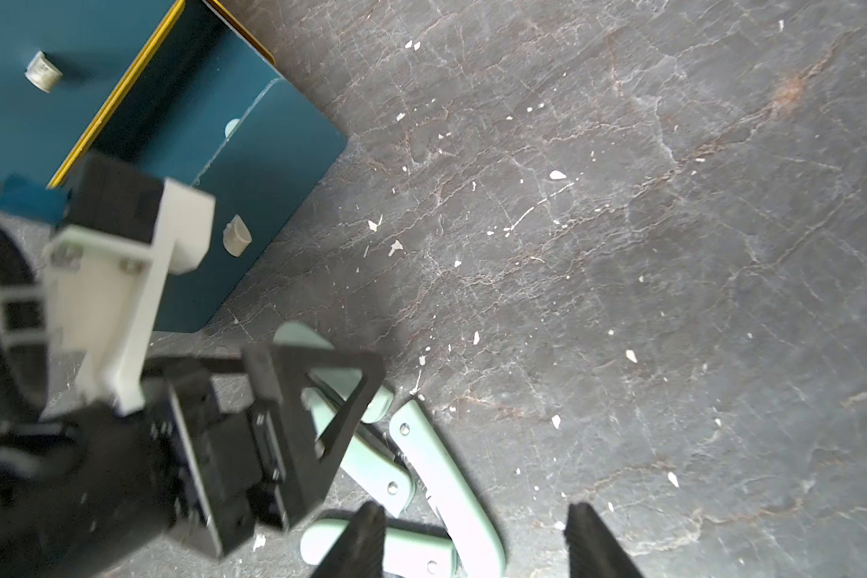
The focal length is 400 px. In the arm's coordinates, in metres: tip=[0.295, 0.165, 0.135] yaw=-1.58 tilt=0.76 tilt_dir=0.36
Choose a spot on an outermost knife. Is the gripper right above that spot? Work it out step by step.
Outermost knife: pixel (449, 490)
Going straight down, the gripper lands at: (559, 451)
Error right in the picture ≈ -0.058 m
Error up in the picture ≈ -0.021 m
Picture right, in the arm's axes = (cos(yaw), sin(yaw)) = (cos(-1.58), sin(-1.58)) = (-0.009, -1.000)
Picture up, in the arm's axes = (-sin(yaw), cos(yaw)) = (1.000, -0.009)
Move = error right * picture right + error up * picture up = -0.058 * (-0.009, -1.000) + (-0.021) * (1.000, -0.009) = (-0.020, 0.058) m
New position = tip + move = (0.295, 0.165) + (-0.020, 0.058) = (0.275, 0.223) m
Length of the move = sqrt((-0.020)^2 + 0.058^2) = 0.061 m
Lined up (within 0.02 m)? 0.061 >= 0.02, so no
